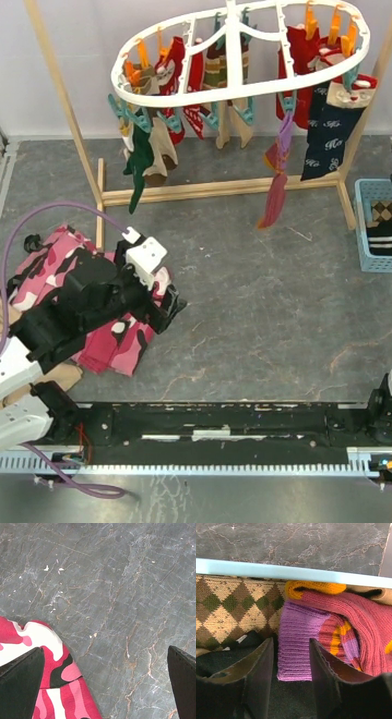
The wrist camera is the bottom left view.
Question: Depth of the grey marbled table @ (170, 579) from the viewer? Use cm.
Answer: 35.2 cm.

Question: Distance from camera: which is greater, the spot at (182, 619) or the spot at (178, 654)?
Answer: The spot at (182, 619).

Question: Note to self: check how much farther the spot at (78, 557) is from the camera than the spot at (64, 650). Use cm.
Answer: 6.9 cm.

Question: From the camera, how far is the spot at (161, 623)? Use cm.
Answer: 33.2 cm.

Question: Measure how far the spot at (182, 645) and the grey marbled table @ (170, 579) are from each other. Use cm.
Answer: 11.2 cm.

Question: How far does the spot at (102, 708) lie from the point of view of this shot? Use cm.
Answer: 30.0 cm.

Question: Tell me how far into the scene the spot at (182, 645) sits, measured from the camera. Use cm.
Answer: 32.1 cm.

